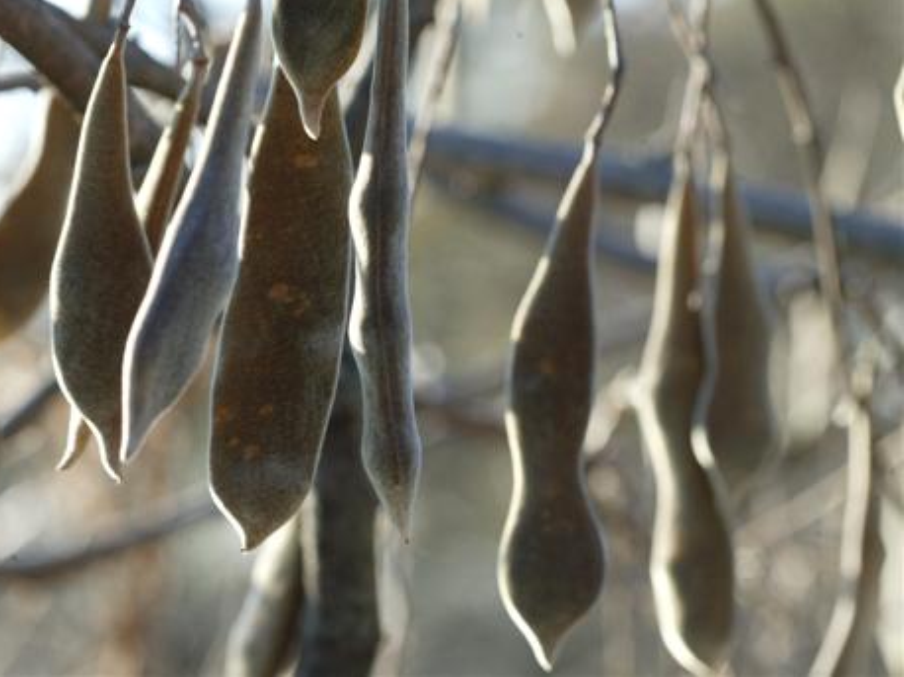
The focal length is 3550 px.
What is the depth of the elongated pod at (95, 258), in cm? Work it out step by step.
Edges: (126, 40), (61, 470)
Actual size ≈ 11.5 cm
Apparent size = √((126 - 61)² + (470 - 40)²) = 435 px
Depth = focal length × actual size / apparent size = 3550 × 11.5 / 435 = 93.9 cm
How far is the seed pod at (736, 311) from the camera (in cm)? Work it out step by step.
Edges: (731, 172), (729, 488)
Actual size ≈ 10.7 cm
Apparent size = √((731 - 729)² + (488 - 172)²) = 316 px
Depth = focal length × actual size / apparent size = 3550 × 10.7 / 316 = 120.2 cm
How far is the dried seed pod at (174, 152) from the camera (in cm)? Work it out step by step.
Edges: (202, 52), (149, 247)
Actual size ≈ 5.7 cm
Apparent size = √((202 - 149)² + (247 - 52)²) = 202 px
Depth = focal length × actual size / apparent size = 3550 × 5.7 / 202 = 100.2 cm
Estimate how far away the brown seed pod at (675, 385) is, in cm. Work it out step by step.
Edges: (675, 163), (717, 675)
Actual size ≈ 17.2 cm
Apparent size = √((717 - 675)² + (675 - 163)²) = 514 px
Depth = focal length × actual size / apparent size = 3550 × 17.2 / 514 = 118.8 cm
